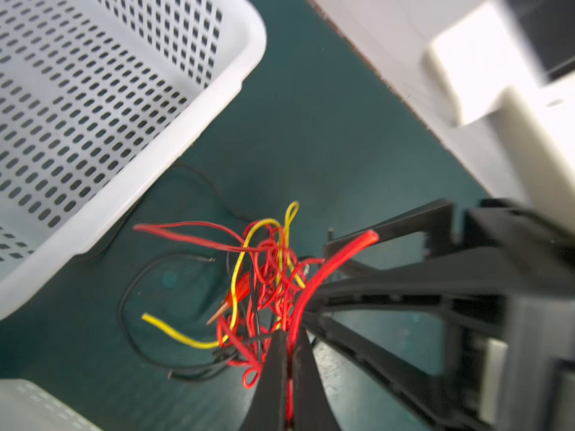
**For point (448, 330) and point (171, 406), whose distance to the camera is larger?
1: point (448, 330) 2: point (171, 406)**
2

**From this vantage point, how far off is point (412, 226)?
1: 4.8 centimeters 2: 13.4 centimeters 3: 9.5 centimeters 4: 6.7 centimeters**
2

**How far is point (401, 132) from me, looking through this camera?
1: 17.0 centimeters 2: 34.8 centimeters**
2

**What distance is point (561, 216) from the camera at?
1: 8.6 centimeters 2: 1.9 centimeters 3: 5.2 centimeters 4: 3.2 centimeters**
1

**I need to know: is point (267, 84) nearer the camera than point (155, 408) is?
1: Yes 2: No**
2

**How far apart, point to point, are point (561, 216) and point (155, 408)?
1: 19.4 centimeters 2: 9.5 centimeters 3: 13.6 centimeters 4: 27.8 centimeters**
4

**I'm wondering how far point (267, 84) is from point (171, 406).
1: 48.3 centimeters 2: 22.4 centimeters 3: 32.9 centimeters**
3

